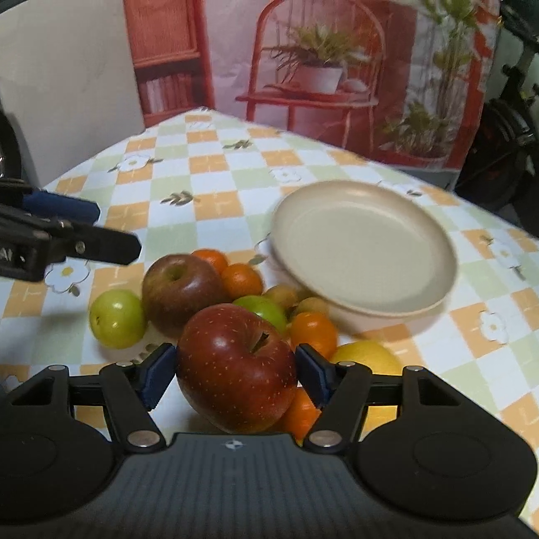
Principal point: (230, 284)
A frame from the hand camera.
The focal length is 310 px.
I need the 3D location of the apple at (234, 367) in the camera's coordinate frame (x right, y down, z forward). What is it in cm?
(0.0, 3.6, 11.6)
